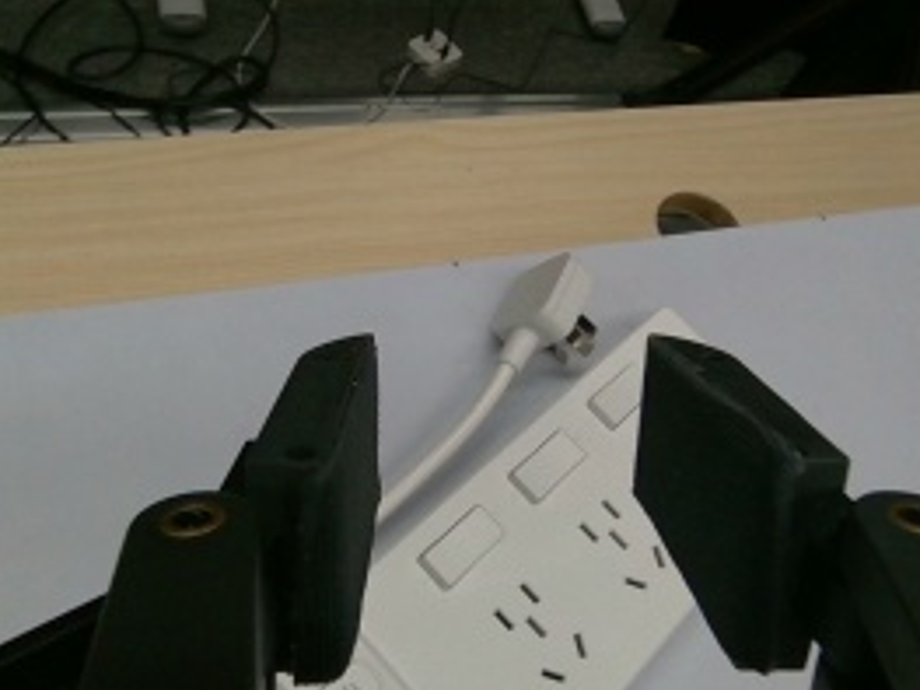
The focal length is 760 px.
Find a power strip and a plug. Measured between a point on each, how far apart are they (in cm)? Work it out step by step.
Power strip: at (526, 597), depth ≈ 25.0 cm
Plug: at (536, 316), depth ≈ 29.0 cm
Offset across the image ≈ 9.6 cm
Depth offset = 29.0 − 25.0 = 4.0 cm
Straight-line distance = √(offset across the image² + depth offset²) = √(9.6² + 4.0²) = 10.4 cm
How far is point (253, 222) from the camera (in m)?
0.343
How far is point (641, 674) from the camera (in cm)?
26.9
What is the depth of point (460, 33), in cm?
130.2
